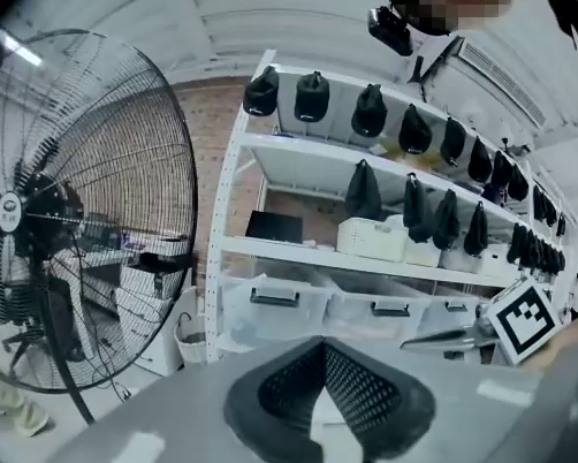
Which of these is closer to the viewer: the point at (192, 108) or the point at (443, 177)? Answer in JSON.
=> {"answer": "point at (443, 177)"}
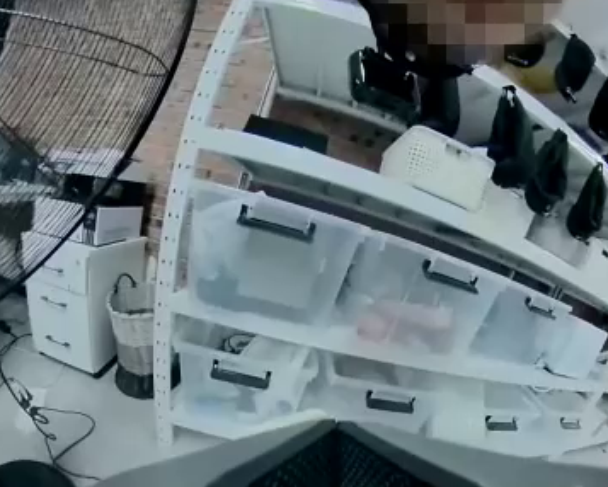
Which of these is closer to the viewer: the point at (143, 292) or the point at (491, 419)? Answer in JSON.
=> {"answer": "point at (491, 419)"}
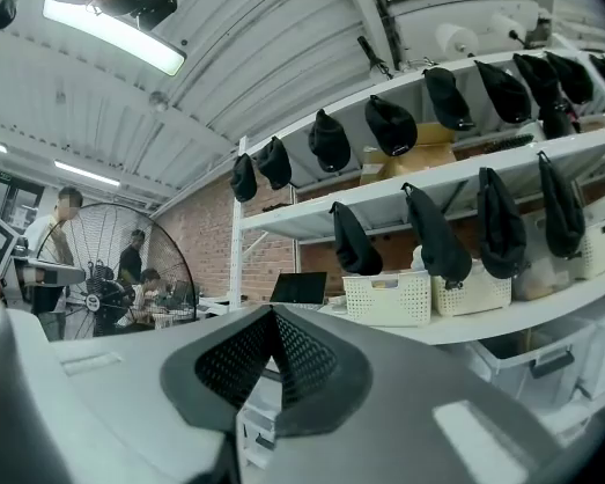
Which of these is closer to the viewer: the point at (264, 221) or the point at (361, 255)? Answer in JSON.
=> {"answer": "point at (361, 255)"}
